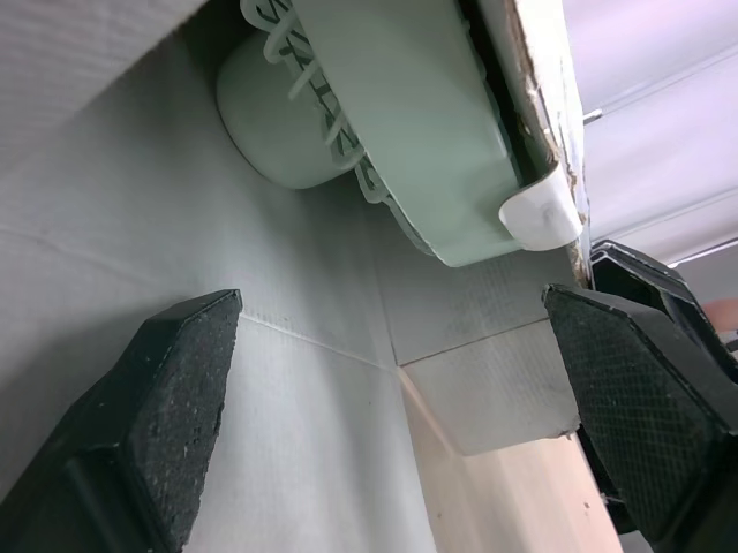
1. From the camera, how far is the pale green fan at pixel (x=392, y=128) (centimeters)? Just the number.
8.1
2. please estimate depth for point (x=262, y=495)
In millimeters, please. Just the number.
97
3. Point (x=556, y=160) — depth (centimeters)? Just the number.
8.2
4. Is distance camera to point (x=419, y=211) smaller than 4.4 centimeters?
No
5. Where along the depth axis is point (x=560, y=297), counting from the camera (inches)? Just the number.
3.7
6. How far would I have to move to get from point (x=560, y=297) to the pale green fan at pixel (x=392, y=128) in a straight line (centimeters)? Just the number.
4.9
